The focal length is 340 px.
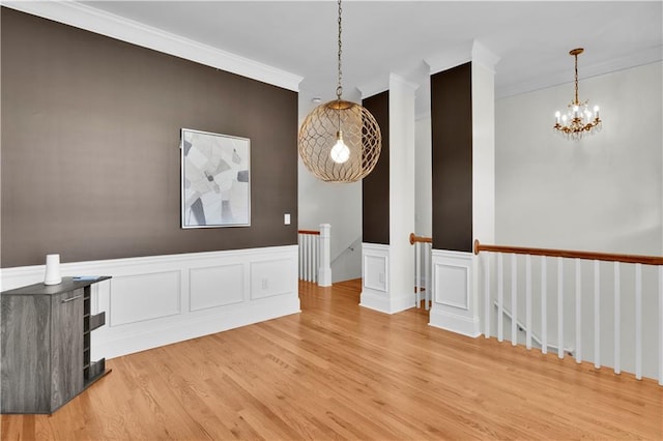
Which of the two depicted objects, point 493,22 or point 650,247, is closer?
point 493,22

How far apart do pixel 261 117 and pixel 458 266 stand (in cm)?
275

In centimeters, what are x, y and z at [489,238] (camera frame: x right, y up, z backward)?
(173, -20, -374)

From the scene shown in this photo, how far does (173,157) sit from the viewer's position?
3301 mm

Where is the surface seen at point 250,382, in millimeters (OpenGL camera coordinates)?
(-590, -1177, -2488)

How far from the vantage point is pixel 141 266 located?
3107mm

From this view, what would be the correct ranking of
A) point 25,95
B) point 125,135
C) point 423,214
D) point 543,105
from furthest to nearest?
point 423,214
point 543,105
point 125,135
point 25,95

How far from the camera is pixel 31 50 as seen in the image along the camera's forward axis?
8.49ft

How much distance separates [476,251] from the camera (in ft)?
11.6

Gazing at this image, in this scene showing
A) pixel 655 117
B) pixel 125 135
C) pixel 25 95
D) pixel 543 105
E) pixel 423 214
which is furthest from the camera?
pixel 423 214

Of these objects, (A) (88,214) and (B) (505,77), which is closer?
(A) (88,214)

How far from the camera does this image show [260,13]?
290 centimetres

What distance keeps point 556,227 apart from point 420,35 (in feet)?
9.82

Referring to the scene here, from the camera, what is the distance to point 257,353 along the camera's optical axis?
9.88 ft

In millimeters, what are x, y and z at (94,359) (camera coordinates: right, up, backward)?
(-1946, -1145, -2818)

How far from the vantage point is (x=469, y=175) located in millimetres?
3557

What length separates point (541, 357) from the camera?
296 cm

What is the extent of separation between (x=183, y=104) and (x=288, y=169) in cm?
136

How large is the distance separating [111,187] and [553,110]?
16.9 ft

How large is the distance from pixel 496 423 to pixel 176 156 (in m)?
3.32

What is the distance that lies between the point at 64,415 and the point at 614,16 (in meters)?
5.11

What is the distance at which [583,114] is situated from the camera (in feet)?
13.0

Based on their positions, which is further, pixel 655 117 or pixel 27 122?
pixel 655 117
